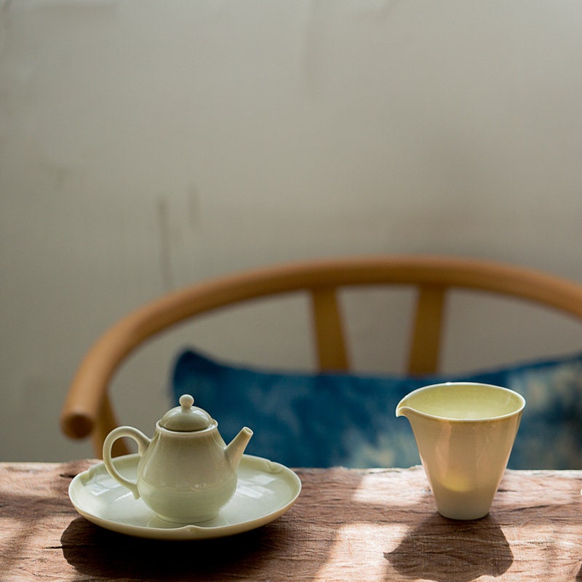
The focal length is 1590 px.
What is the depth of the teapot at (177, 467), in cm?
108.1
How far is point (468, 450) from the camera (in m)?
1.100
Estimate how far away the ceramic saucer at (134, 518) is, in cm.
112.0
